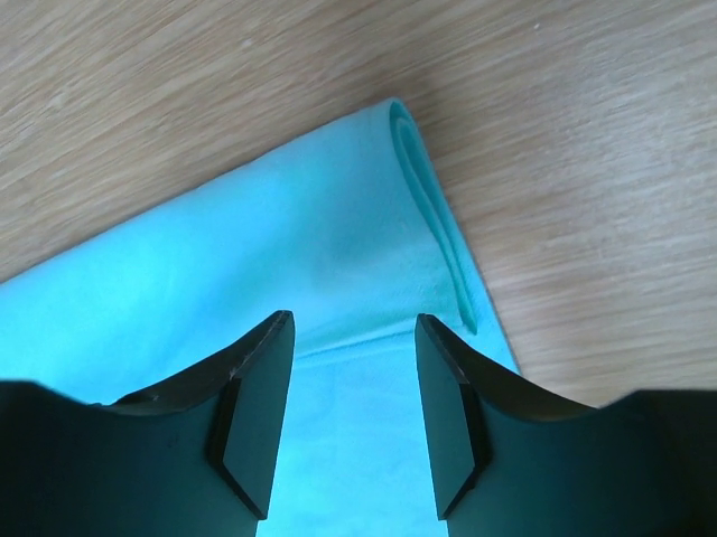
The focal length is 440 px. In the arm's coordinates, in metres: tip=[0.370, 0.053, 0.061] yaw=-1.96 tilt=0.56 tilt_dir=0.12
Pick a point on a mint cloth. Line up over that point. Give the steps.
Mint cloth: pixel (334, 229)
Where the gripper would land: (381, 275)
Gap right in the picture: about -0.017 m
Gap up in the picture: about 0.021 m
Picture right, in the arm's axes = (cos(yaw), sin(yaw)) = (cos(-1.96), sin(-1.96)) = (-0.379, -0.925)
Picture up, in the arm's axes = (-sin(yaw), cos(yaw)) = (0.925, -0.379)
Move = gap right * picture right + gap up * picture up = -0.017 * (-0.379, -0.925) + 0.021 * (0.925, -0.379) = (0.026, 0.008) m
Target = tip + move = (0.370, 0.053) + (0.026, 0.008) = (0.396, 0.061) m
Distance to move = sqrt(0.026^2 + 0.008^2) = 0.027 m
Lined up already (within 0.02 m)? 0.027 >= 0.02, so no
